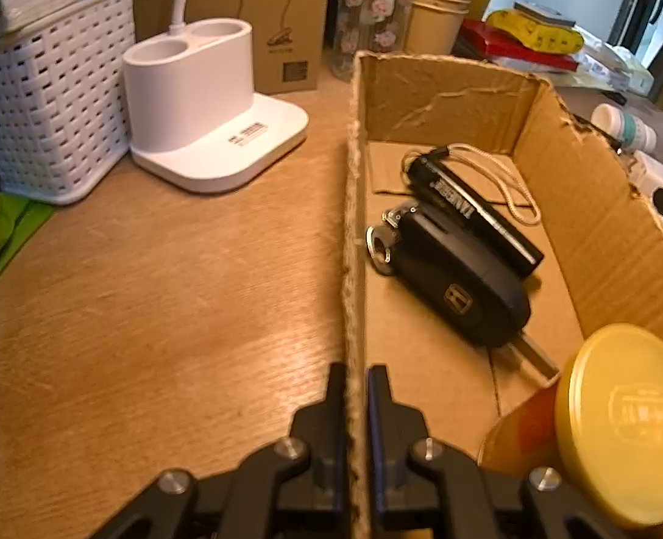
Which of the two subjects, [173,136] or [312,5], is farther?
[312,5]

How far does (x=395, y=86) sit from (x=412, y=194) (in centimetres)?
7.1

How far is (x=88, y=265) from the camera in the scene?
0.163 metres

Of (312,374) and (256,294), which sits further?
(256,294)

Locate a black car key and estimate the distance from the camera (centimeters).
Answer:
(466, 286), 13.4 centimeters

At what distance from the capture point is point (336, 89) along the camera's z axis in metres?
0.301

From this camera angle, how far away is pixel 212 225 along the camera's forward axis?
186 mm

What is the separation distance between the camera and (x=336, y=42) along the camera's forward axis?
0.961ft

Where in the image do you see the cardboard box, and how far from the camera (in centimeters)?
[618,231], 13.3 centimeters

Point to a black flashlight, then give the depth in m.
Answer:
[472, 210], 0.180 m

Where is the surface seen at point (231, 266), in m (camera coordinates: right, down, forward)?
(-0.047, -0.002, 0.171)

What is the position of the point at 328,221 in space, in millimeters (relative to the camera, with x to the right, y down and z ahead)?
(-2, -25, 194)

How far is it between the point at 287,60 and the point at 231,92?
0.080 m

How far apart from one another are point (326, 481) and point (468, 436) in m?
0.077

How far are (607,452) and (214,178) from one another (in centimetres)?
20.4

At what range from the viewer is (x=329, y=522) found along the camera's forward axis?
65 millimetres

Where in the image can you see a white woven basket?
[52,91]

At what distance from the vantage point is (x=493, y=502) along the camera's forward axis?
61 mm

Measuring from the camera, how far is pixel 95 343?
0.138 meters

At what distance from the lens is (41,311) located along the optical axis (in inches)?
5.64

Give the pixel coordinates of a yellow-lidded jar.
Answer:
(631, 426)

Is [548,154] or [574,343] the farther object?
[548,154]
